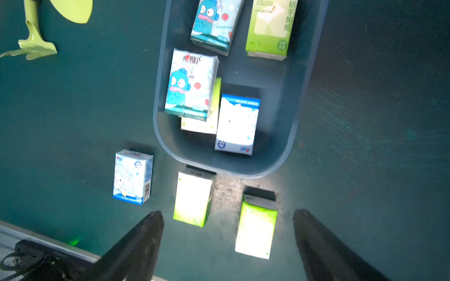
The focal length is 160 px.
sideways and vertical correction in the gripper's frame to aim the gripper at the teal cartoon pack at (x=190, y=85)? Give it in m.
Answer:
0.043 metres to the left, 0.052 metres up.
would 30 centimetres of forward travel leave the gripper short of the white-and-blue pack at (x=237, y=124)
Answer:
No.
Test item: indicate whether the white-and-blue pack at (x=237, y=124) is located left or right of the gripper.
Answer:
Right.
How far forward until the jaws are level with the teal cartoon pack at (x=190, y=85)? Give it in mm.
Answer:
Roughly 132 millimetres.
